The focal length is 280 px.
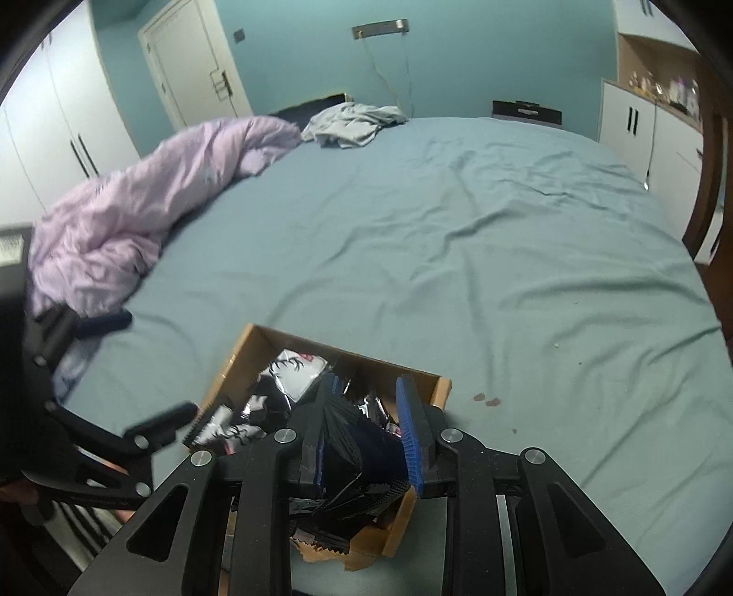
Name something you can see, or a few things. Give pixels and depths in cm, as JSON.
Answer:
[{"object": "lilac duvet", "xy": [137, 201], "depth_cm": 49.2}, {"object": "bed sheet", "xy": [458, 238], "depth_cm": 36.5}]

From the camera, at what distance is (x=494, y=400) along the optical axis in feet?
0.736

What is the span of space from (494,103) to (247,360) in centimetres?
205.7

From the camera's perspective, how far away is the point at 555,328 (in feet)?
0.824

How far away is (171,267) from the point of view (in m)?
0.471

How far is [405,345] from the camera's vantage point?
0.908ft

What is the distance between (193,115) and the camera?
1939 millimetres

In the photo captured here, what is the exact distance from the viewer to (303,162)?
70.8cm

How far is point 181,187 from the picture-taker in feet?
1.963

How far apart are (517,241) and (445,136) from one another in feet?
1.629

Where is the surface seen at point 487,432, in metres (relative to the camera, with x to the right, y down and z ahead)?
(0.102, 0.101, 0.209)

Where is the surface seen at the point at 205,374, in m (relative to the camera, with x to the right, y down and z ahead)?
(-0.190, 0.074, 0.292)

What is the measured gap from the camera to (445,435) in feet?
0.246

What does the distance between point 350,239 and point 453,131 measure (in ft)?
1.899

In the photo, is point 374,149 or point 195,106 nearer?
point 374,149

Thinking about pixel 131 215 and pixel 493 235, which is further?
pixel 131 215

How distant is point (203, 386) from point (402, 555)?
268mm

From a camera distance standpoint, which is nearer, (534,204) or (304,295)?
(304,295)
